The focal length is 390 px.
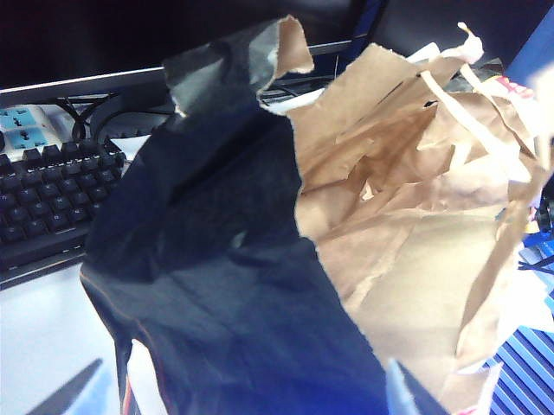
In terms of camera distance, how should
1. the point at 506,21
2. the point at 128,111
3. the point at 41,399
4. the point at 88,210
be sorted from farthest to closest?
1. the point at 506,21
2. the point at 128,111
3. the point at 88,210
4. the point at 41,399

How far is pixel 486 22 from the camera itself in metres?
0.674

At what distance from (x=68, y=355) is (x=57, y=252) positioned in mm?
98

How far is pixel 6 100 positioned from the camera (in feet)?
1.118

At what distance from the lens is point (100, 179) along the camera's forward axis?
435 mm

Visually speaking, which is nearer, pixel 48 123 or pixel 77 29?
pixel 77 29

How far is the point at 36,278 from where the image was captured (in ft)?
1.248

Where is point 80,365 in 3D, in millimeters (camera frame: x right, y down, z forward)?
(-177, 136, 341)

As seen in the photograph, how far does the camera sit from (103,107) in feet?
1.721

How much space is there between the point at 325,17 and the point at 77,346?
0.526 metres

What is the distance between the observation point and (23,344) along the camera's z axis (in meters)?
0.339

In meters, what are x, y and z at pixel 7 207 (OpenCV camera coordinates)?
(-0.266, -0.001, 0.379)

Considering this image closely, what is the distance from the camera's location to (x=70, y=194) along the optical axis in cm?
41.3

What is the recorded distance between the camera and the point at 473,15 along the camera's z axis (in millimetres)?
657

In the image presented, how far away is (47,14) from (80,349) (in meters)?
0.286

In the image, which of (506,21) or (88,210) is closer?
(88,210)

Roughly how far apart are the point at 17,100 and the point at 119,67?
98 millimetres

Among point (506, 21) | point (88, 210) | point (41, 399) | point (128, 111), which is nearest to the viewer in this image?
point (41, 399)

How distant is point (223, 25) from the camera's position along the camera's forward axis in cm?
45.9

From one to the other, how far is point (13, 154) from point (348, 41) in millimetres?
514

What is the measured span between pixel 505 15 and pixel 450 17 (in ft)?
0.374

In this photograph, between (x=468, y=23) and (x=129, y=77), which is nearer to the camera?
(x=129, y=77)

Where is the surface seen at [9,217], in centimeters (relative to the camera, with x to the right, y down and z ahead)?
(-26.1, 0.8, 37.5)
